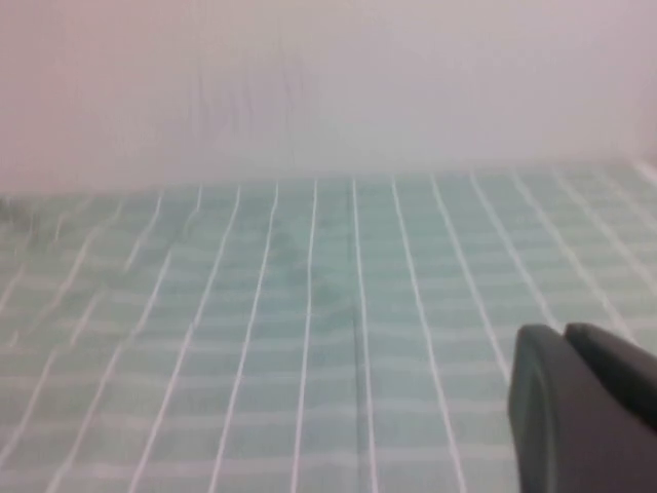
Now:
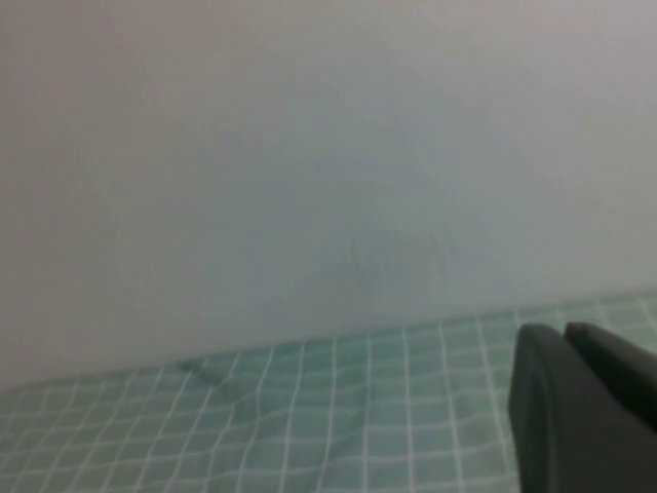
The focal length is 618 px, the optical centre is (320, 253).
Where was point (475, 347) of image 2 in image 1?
[307, 204]
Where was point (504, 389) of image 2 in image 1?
[326, 229]
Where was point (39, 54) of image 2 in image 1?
out of view
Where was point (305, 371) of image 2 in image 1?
[122, 211]
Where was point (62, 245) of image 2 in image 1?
out of view
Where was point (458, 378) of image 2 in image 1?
[283, 222]
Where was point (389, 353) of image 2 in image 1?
[218, 204]
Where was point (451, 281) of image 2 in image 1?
[294, 142]
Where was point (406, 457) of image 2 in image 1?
[209, 268]
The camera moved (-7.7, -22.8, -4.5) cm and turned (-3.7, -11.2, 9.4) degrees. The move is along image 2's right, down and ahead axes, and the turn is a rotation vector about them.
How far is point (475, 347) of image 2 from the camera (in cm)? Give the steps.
Match in image 1: (307, 204)
Lens distortion: small
With the camera's turn undone = (307, 204) rotated by (3.7, 11.2, -9.4) degrees = (417, 155)
Parallax in y = 155 - 347 = -192 px
Pixels from centre = 155 - 253 = -98 px
Depth = (focal length * move down - pixels from centre * move ahead) / parallax = (618 * (-22.8) - (-98) * (-4.5)) / (-192) = (-14090.4 - 441) / (-192) = -14531.4 / (-192) = 75.7 cm
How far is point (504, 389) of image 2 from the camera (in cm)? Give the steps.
Match in image 1: (326, 229)
Lens distortion: small
With the camera's turn undone = (326, 229) rotated by (3.7, 11.2, -9.4) degrees = (441, 177)
Parallax in y = 177 - 389 = -212 px
Pixels from centre = 177 - 253 = -76 px
Depth = (focal length * move down - pixels from centre * move ahead) / parallax = (618 * (-22.8) - (-76) * (-4.5)) / (-212) = (-14090.4 - 342) / (-212) = -14432.4 / (-212) = 68.1 cm
